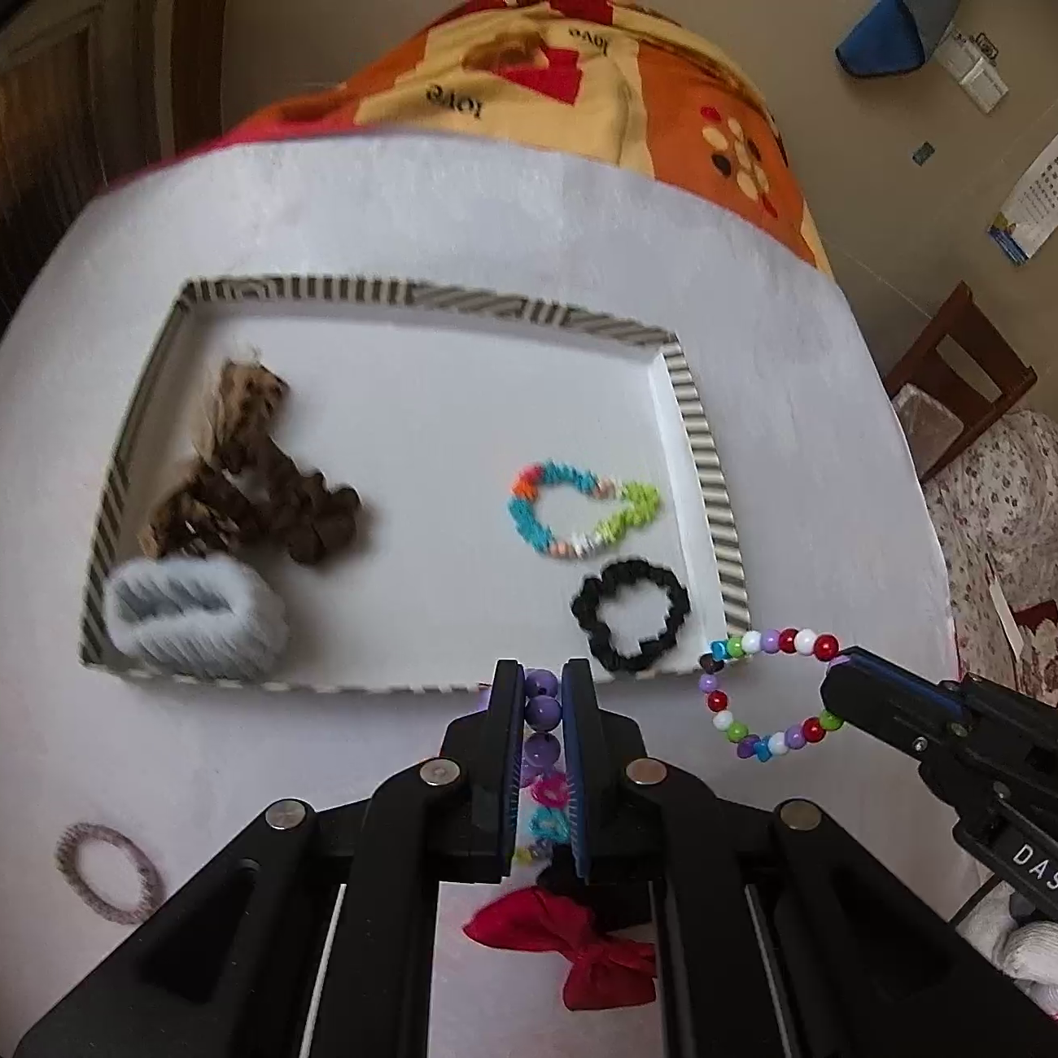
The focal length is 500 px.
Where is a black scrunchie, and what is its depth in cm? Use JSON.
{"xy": [618, 574], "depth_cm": 26.7}
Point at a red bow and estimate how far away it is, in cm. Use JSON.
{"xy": [614, 971], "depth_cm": 16.6}
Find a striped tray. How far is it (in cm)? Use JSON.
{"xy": [424, 391], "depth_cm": 27.9}
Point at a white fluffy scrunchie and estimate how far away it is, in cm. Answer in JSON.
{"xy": [212, 618], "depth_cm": 16.0}
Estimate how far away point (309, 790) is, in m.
0.19
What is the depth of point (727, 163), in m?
0.38
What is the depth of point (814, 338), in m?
0.42
